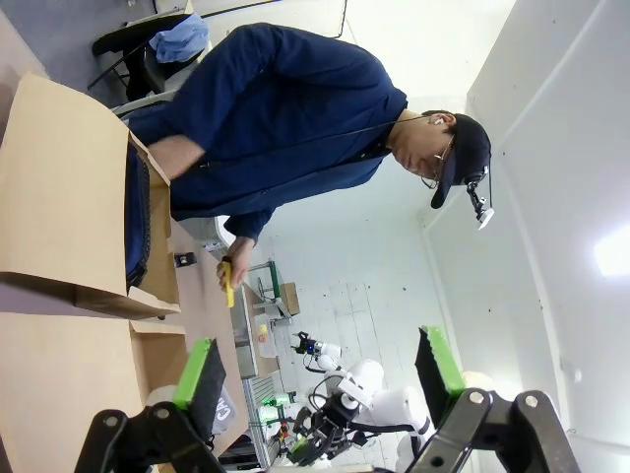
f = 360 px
**Which is closest to the camera between pixel (551, 93) and pixel (300, 311)?**
Pixel (551, 93)

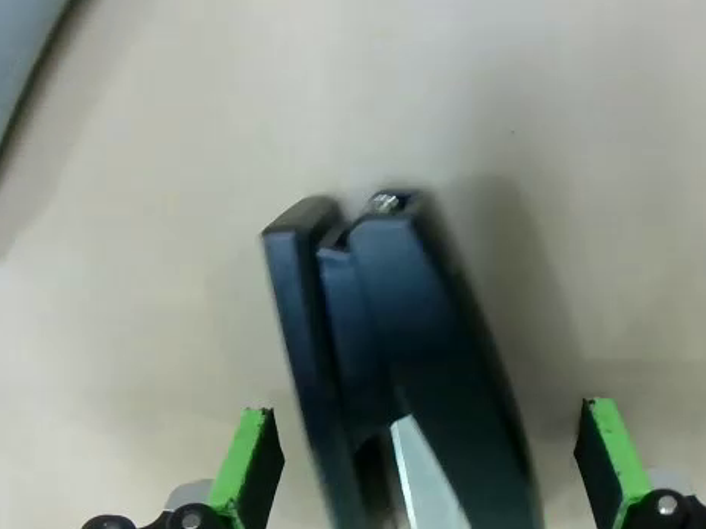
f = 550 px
**Which is closest to the camera between pixel (175, 192) and pixel (524, 146)?**
Pixel (524, 146)

